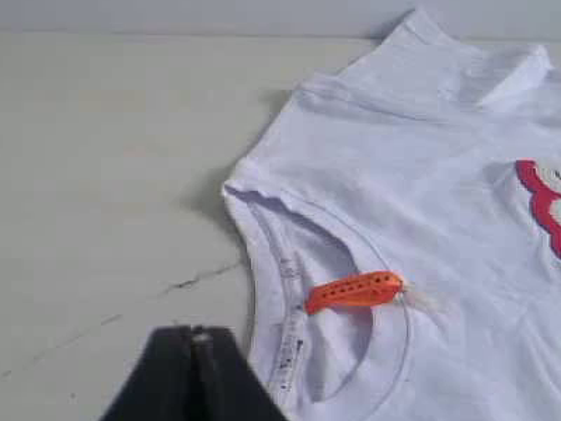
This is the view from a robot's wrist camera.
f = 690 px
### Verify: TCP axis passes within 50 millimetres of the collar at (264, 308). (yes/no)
No.

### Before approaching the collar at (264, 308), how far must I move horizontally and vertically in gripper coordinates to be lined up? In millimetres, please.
39 to the right, then 113 down

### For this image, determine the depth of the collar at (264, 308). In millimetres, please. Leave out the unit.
365

